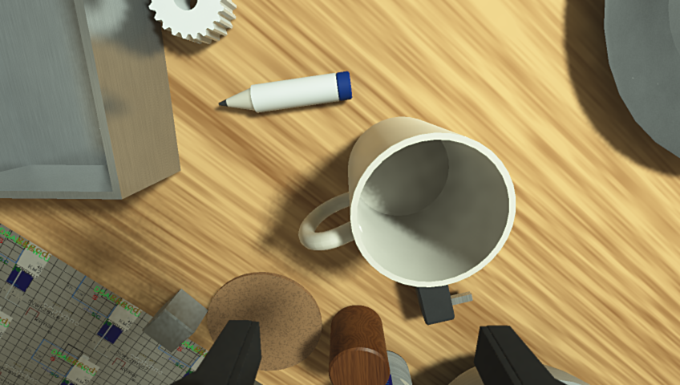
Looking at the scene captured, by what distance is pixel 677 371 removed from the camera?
0.30 m

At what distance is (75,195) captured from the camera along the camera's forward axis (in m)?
0.18

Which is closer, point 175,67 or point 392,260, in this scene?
point 392,260

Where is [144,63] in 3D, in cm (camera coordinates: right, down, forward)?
(-12.1, -8.0, 20.5)

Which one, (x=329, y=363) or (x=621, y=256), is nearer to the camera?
(x=329, y=363)

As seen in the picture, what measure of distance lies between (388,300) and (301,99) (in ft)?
0.59

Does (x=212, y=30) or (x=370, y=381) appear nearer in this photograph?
(x=212, y=30)

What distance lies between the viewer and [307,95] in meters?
0.22

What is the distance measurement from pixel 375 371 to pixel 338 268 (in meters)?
0.08

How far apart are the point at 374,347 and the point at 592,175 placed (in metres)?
0.21

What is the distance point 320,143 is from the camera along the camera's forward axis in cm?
24.5

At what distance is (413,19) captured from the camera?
0.723 feet

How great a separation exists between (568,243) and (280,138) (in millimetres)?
244

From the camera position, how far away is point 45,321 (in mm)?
1033

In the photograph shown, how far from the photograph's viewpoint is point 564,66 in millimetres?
228

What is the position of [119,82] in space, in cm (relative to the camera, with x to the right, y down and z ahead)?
(-12.2, -6.1, 18.3)

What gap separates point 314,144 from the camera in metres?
0.24
